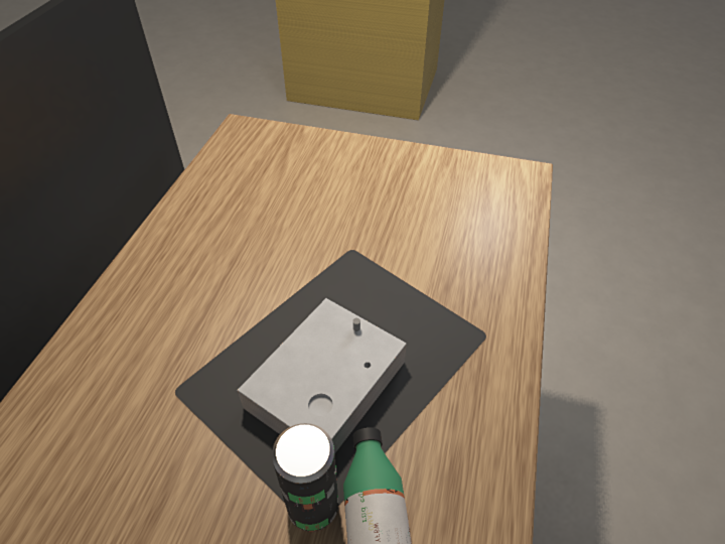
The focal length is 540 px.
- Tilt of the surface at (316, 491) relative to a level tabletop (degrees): 90
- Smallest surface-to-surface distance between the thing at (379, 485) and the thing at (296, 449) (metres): 0.006
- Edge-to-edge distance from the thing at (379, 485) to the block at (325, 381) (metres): 0.013
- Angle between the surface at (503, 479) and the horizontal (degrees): 0
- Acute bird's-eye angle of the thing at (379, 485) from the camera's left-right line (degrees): 84
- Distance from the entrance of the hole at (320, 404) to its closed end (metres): 0.005
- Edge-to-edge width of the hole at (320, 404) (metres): 0.027
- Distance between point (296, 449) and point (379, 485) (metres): 0.104
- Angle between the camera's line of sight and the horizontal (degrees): 48
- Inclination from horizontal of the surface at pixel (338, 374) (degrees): 0
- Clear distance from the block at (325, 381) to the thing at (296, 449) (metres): 0.016
